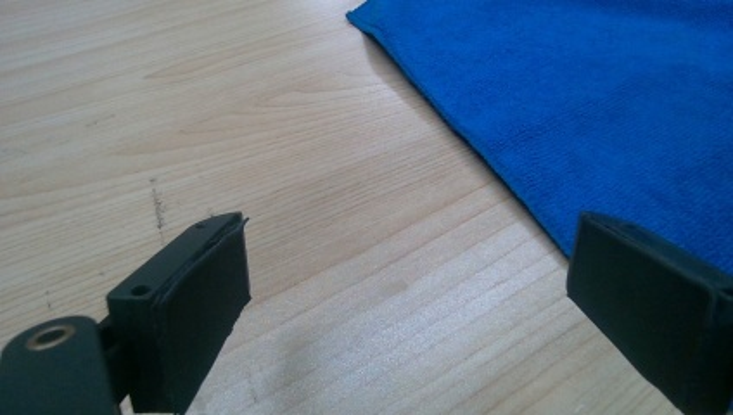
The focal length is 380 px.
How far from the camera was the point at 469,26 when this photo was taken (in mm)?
235

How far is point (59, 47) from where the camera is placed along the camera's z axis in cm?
23.2

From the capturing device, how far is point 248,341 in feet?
0.425

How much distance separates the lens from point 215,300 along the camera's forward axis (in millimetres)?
78

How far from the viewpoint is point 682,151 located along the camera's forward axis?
17.3cm

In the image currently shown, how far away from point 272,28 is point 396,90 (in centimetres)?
10.0

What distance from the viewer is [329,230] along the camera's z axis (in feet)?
0.506

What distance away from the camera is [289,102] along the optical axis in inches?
7.85

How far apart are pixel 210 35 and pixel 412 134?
15.2 cm

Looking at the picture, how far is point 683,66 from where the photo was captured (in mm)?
209

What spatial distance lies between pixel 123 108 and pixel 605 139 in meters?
0.246

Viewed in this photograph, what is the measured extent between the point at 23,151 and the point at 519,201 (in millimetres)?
236

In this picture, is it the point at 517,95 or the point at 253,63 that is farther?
the point at 253,63

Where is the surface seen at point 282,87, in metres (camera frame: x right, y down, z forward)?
(-0.047, -0.066, 0.207)

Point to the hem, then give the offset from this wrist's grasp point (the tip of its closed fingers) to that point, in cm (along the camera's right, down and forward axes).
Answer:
[484,156], offset (4.4, -3.1, 5.8)

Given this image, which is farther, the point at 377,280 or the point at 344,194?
the point at 344,194

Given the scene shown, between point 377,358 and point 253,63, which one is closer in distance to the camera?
point 377,358

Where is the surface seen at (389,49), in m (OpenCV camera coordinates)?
(0.013, -0.092, 0.218)
